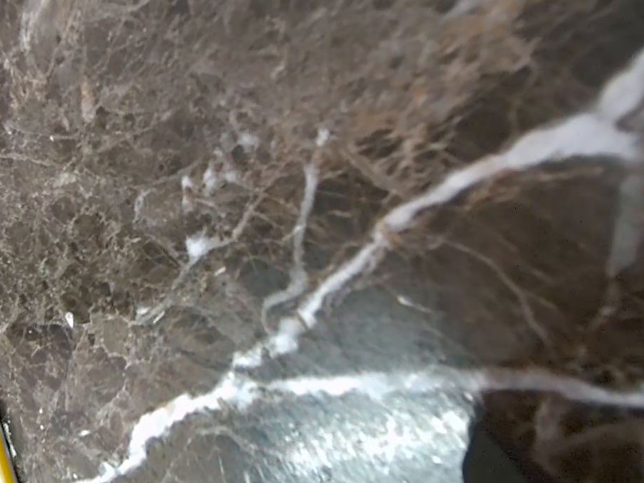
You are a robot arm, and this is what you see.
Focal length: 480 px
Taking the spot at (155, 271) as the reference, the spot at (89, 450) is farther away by 3 cm.
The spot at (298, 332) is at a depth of 13 cm.
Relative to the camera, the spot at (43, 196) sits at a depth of 15 cm.
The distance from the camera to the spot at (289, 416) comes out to 14 cm.
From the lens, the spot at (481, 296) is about 11 cm away.
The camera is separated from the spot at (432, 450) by 13 cm.
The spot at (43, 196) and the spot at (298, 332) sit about 10 cm from each other.
